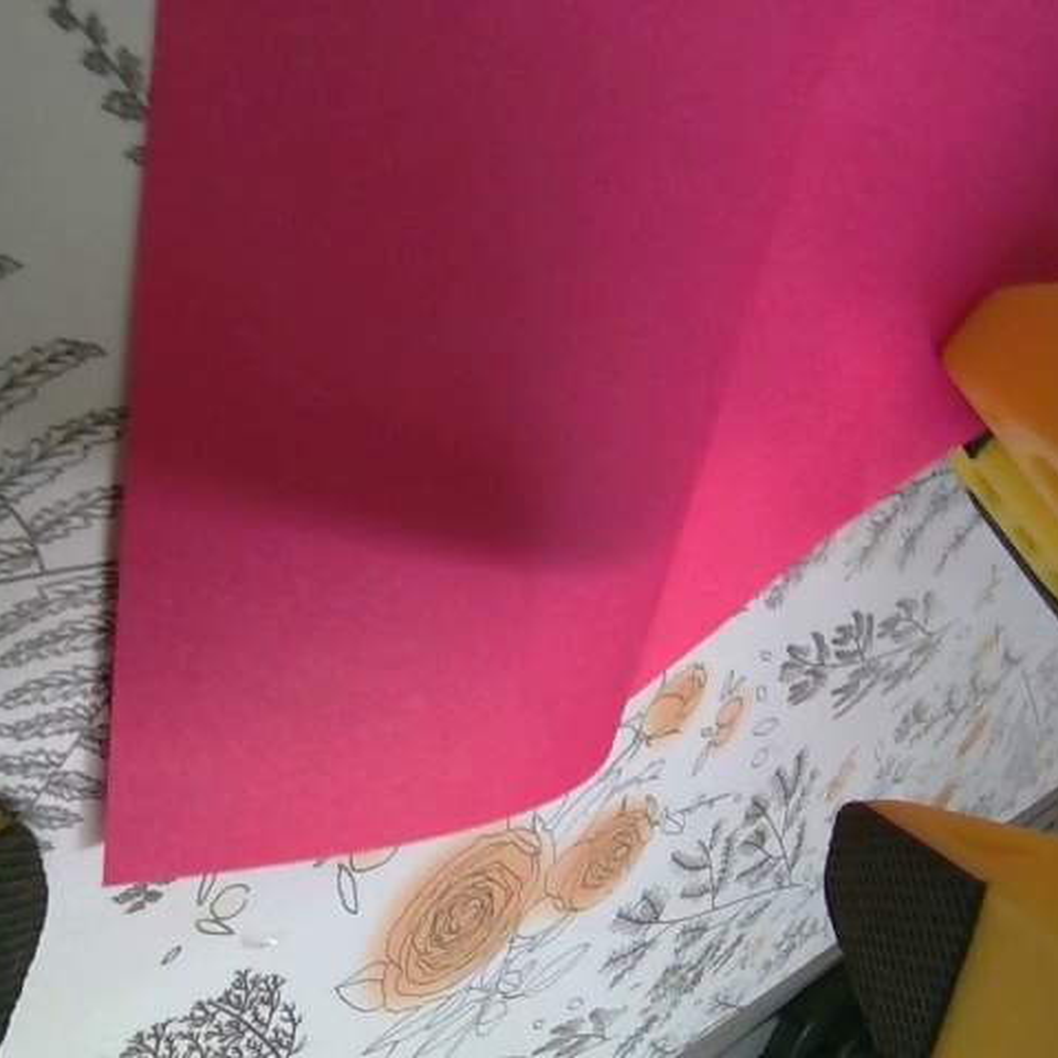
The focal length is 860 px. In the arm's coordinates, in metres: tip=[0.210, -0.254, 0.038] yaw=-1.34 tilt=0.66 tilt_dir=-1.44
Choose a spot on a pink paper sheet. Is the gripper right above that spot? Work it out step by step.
Pink paper sheet: at (545, 314)
Spot straight below the gripper: (317, 735)
Offset right in the picture ≈ 0.033 m
Offset up in the picture ≈ 0.049 m
Picture right, in the arm's axes = (cos(yaw), sin(yaw)) = (cos(-1.34), sin(-1.34)) = (0.229, -0.973)
Picture up, in the arm's axes = (-sin(yaw), cos(yaw)) = (0.973, 0.229)
Move = offset right × picture right + offset up × picture up = 0.033 × (0.229, -0.973) + 0.049 × (0.973, 0.229) = (0.055, -0.021) m
Goal = tip + move = (0.210, -0.254) + (0.055, -0.021) = (0.265, -0.275) m
Distance to move = √(0.055² + (-0.021)²) = 0.059 m
Lined up (within 0.02 m)? 0.059 ≥ 0.02, so no
